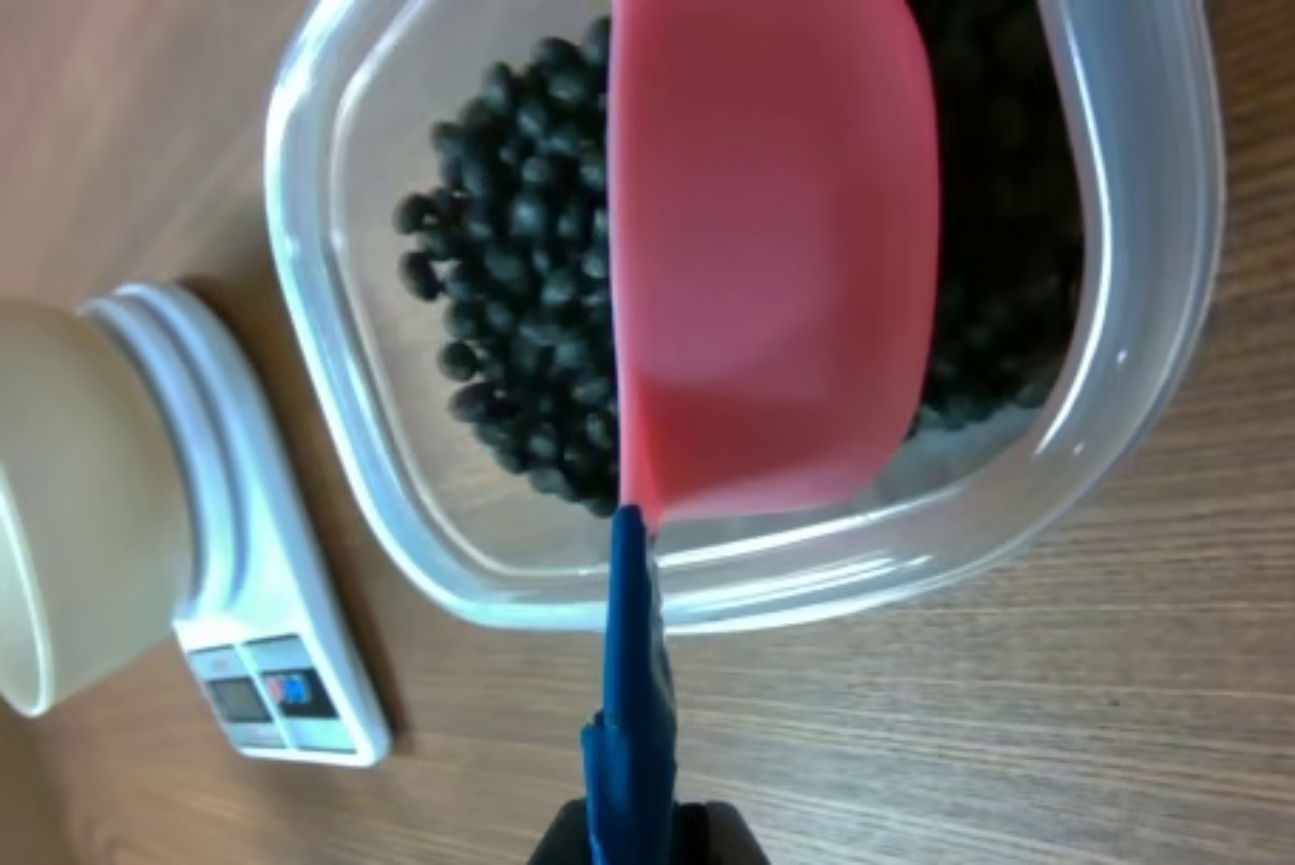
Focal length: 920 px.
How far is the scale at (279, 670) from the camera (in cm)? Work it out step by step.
Physical size ≈ 21.4 cm
Edges: (135, 285), (312, 761)
Apparent size = √((312 - 135)² + (761 - 285)²) = 508 px
Depth = focal length × physical size / apparent size = 920 × 21.4 / 508 = 38.8 cm
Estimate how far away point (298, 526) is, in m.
0.360
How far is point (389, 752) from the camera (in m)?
0.390
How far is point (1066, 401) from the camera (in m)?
0.095
